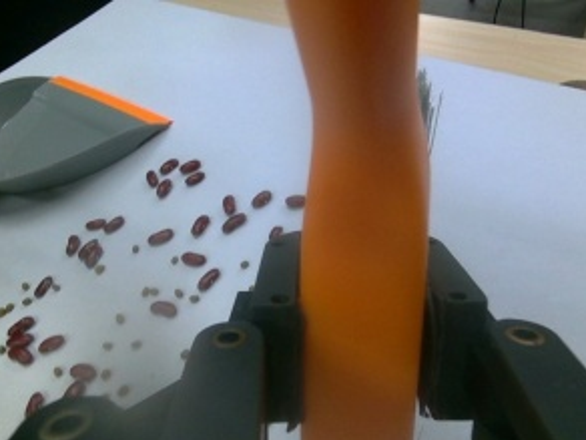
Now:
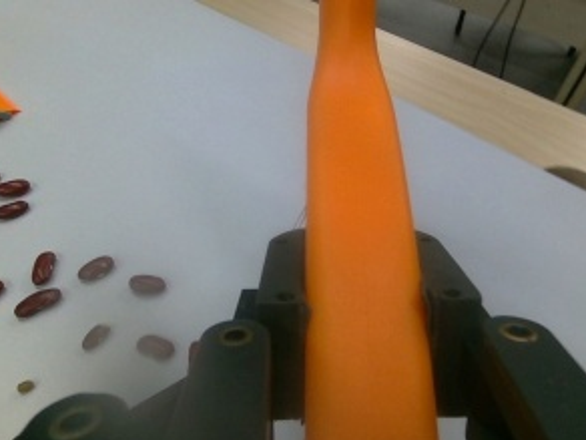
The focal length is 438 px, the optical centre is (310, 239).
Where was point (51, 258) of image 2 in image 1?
[231, 198]
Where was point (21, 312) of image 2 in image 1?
[225, 229]
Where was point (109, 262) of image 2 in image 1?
[268, 193]
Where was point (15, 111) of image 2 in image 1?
[170, 121]
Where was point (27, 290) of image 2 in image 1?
[223, 218]
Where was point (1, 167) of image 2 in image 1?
[177, 155]
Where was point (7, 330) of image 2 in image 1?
[221, 240]
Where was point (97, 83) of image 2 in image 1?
[216, 93]
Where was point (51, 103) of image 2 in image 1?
[191, 112]
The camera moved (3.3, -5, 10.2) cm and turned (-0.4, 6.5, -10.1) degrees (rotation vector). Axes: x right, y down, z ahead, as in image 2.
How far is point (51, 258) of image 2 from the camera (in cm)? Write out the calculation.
In image 1: (231, 198)
Lens distortion: small
Corrected for the turn = (231, 198) rotated by (0.4, -6.5, 10.1) degrees = (188, 176)
Disparity in x = 188 - 51 = 137 px
Pixels from centre = 188 - 310 = -122 px
Depth = (focal length * move right - pixels from centre * move ahead) / disparity = (438 * 3.3 - (-122) * 10.2) / 137 = (1445.4 - (-1244.4)) / 137 = 2689.8 / 137 = 19.6 cm
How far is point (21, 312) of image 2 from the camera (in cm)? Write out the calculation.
In image 1: (225, 229)
Lens distortion: small
Corrected for the turn = (225, 229) rotated by (0.4, -6.5, 10.1) degrees = (176, 206)
Disparity in x = 176 - 21 = 155 px
Pixels from centre = 176 - 310 = -134 px
Depth = (focal length * move right - pixels from centre * move ahead) / disparity = (438 * 3.3 - (-134) * 10.2) / 155 = (1445.4 - (-1366.8)) / 155 = 2812.2 / 155 = 18.1 cm
